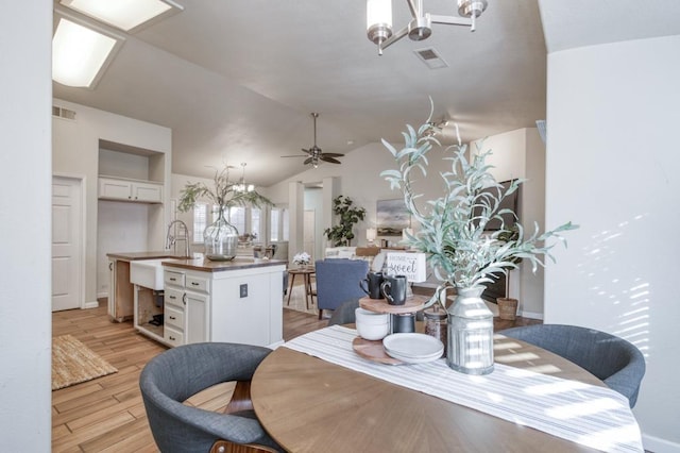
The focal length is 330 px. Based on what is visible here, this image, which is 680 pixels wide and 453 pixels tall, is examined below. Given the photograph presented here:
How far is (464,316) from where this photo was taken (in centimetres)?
101

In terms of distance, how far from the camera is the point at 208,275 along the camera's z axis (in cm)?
268

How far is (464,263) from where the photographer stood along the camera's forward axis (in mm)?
1051

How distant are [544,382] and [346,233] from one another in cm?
744

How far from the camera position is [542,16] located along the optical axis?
180 cm

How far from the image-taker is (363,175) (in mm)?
8641

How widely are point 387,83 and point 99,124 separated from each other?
445cm

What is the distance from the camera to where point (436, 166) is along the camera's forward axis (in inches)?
287

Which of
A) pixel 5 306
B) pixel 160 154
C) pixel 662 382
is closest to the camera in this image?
pixel 5 306

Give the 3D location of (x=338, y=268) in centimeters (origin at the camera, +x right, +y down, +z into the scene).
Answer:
(-2, 53, 409)

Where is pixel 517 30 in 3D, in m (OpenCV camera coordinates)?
(1.32, -1.45, 2.41)

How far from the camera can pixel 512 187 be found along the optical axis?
1.04 m

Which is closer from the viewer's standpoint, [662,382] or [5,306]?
[5,306]

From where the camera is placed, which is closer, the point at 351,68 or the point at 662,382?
the point at 662,382

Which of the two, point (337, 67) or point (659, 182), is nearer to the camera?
point (659, 182)

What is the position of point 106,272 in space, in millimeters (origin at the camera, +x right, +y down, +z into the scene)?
(-4089, 810, 5707)

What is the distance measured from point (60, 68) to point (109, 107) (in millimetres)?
1043

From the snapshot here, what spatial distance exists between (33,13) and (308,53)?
2.32 metres

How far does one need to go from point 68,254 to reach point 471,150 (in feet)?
21.8

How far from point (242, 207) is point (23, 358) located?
330 inches

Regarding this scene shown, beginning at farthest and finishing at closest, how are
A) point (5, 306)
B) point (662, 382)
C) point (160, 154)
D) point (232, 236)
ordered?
point (160, 154) > point (232, 236) > point (662, 382) > point (5, 306)

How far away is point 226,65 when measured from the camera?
3691 mm

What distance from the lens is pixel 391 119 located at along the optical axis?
5.19 metres
